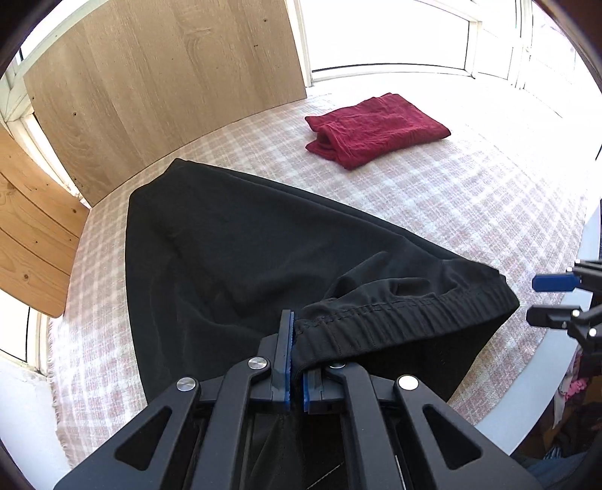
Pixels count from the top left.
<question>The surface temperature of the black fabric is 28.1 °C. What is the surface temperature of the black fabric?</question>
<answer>The black fabric's surface temperature is 28.1 °C.</answer>
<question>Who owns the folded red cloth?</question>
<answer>Can't tell from the photo</answer>
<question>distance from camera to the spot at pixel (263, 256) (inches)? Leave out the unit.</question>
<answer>8.6</answer>
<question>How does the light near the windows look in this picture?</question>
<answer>Very bright and overexposed</answer>
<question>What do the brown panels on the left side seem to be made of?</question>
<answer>They seem to be made of wood or a wood-look board.</answer>
